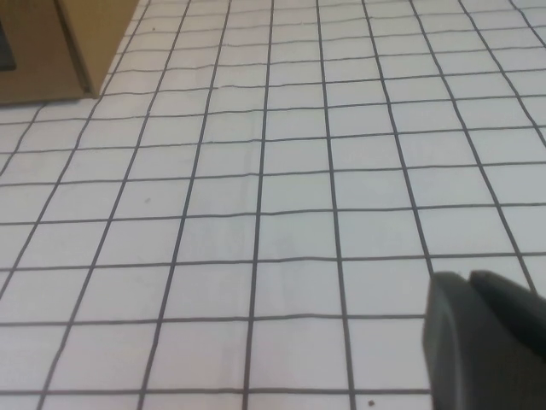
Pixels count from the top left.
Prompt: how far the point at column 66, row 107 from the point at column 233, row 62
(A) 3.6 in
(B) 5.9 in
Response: B

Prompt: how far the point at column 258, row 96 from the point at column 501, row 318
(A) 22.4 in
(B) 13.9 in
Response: B

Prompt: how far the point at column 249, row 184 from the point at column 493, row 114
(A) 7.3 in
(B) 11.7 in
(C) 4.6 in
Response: A

